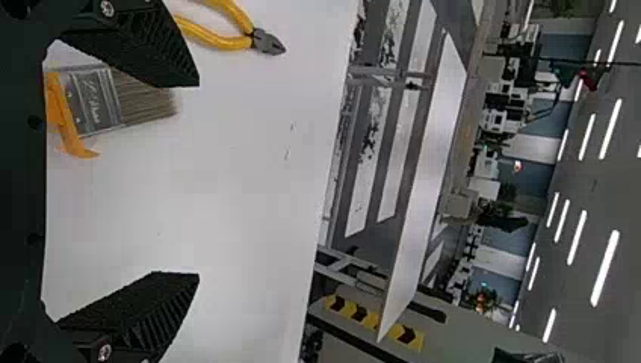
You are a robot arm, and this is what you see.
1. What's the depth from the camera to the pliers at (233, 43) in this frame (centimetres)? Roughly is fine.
34
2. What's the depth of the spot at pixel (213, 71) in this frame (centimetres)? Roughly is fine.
34
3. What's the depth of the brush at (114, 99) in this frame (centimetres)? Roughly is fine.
25
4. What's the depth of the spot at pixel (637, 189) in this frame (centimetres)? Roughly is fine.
465
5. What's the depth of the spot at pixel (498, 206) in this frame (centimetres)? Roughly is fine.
1197
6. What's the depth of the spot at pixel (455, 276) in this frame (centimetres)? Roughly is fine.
987
